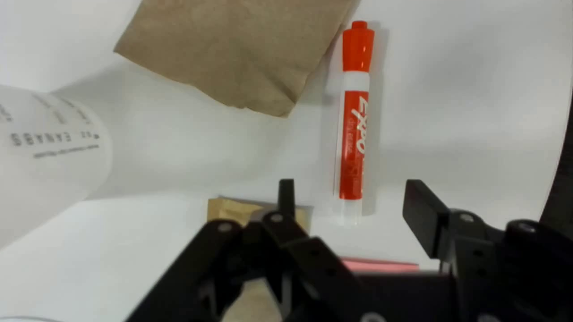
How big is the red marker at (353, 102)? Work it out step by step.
Real span: about 11.9 cm
Edges: (345, 219), (359, 21)
Span in the image = sqrt((359 - 345)^2 + (219 - 21)^2) = 198 px
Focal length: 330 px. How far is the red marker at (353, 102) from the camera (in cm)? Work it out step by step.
Depth = focal length * real span / span in the image = 330 * 11.9 / 198 = 19.8 cm
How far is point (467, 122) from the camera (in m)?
0.20
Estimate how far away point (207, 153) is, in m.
0.20
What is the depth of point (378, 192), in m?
0.21
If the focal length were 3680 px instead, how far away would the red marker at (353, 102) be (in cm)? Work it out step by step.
Depth = focal length * real span / span in the image = 3680 * 11.9 / 198 = 221.2 cm
